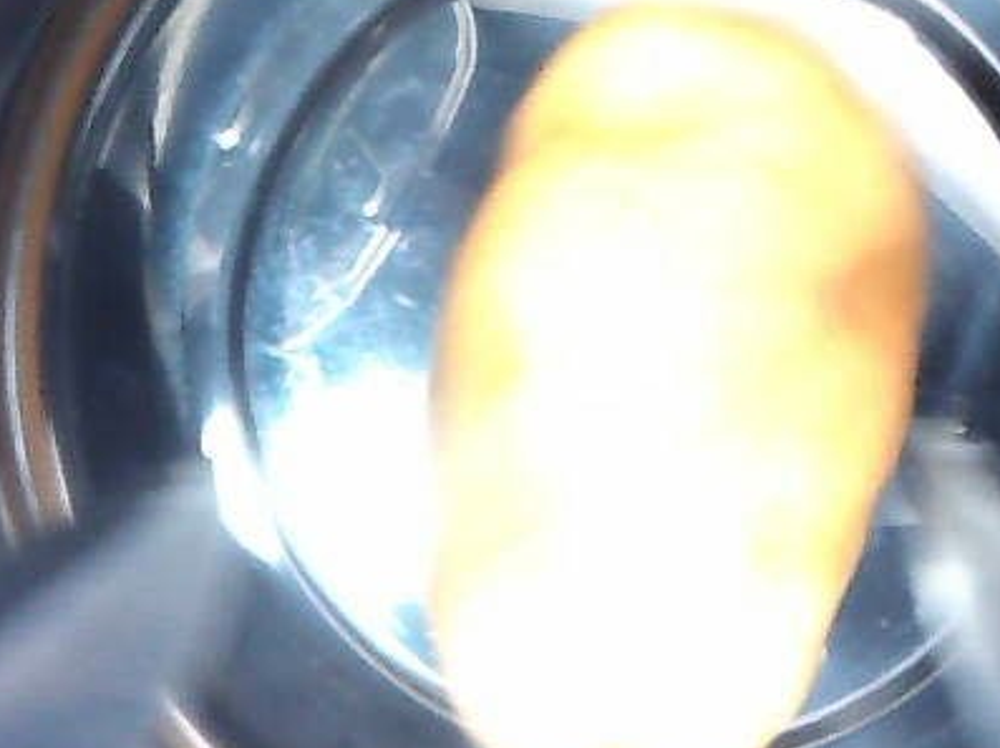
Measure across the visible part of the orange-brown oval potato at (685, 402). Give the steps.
Real size ≈ 5.3 cm
Edge pixels: (437, 371), (902, 430)
Apparent size = √((902 - 437)² + (430 - 371)²) = 469 px
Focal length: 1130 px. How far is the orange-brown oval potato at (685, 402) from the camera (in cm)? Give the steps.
Distance = focal length × real size / apparent size = 1130 × 5.3 / 469 = 12.8 cm
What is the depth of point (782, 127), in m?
0.135
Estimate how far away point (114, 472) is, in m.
0.164
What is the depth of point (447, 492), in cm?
12.5
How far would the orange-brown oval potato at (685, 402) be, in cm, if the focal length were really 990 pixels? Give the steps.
Distance = focal length × real size / apparent size = 990 × 5.3 / 469 = 11.2 cm
